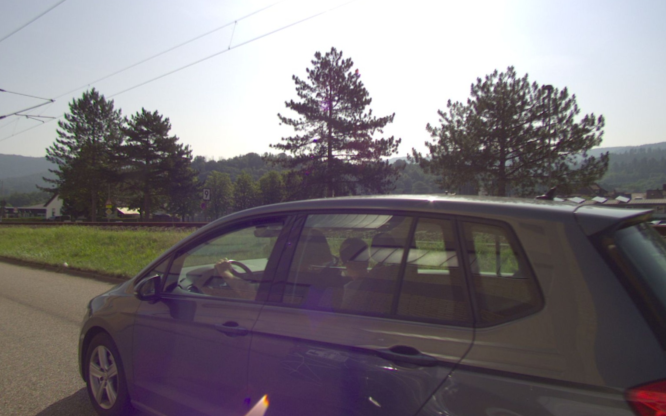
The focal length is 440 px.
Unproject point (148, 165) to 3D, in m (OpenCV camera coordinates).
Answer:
(-19.66, -4.41, 44.76)

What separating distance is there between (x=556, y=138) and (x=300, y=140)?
14.6 meters

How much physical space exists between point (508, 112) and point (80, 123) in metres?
49.5

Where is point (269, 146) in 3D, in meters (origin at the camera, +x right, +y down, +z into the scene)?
(-4.31, -4.09, 29.28)

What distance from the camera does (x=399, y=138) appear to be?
95.6 ft

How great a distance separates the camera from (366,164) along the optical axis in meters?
28.2

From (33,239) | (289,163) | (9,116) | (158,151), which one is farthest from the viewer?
(158,151)

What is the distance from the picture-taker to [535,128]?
2425 centimetres

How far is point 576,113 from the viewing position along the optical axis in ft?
76.5

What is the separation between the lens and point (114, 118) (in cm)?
5082

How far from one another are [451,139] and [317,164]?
11558 millimetres

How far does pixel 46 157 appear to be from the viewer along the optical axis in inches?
1873

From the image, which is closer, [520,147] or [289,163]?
[520,147]

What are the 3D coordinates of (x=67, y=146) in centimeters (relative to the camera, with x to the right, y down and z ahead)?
(-3337, -762, 5205)

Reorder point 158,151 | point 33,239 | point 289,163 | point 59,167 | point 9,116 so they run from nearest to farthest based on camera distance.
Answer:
point 33,239
point 9,116
point 289,163
point 158,151
point 59,167

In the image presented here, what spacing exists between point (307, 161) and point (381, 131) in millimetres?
5566

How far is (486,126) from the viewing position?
22.1 metres

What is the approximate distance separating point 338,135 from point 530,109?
1079cm

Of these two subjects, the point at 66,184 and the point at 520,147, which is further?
the point at 66,184

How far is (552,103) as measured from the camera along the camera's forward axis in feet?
75.6

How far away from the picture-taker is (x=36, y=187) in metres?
48.8

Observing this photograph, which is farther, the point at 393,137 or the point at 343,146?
the point at 393,137

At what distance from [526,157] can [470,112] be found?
387cm
